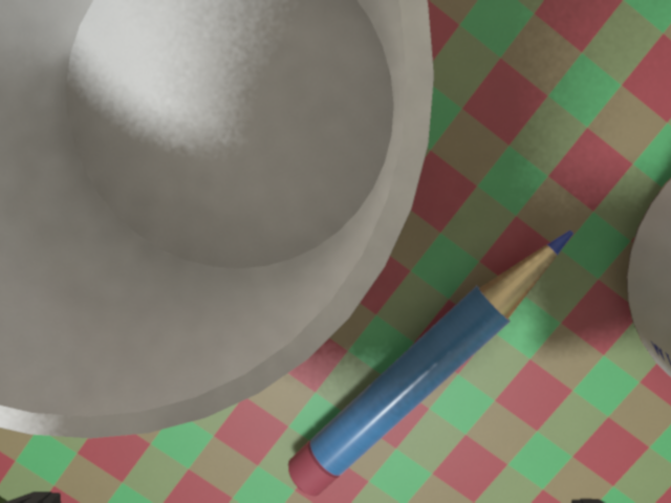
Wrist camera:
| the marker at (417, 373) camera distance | 152 millimetres |
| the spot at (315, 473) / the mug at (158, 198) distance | 82 millimetres |
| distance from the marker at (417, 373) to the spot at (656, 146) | 84 millimetres |
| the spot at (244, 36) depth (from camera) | 147 millimetres |
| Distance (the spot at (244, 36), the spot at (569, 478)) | 149 millimetres |
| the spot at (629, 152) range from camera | 149 millimetres |
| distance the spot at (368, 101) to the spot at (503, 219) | 47 millimetres |
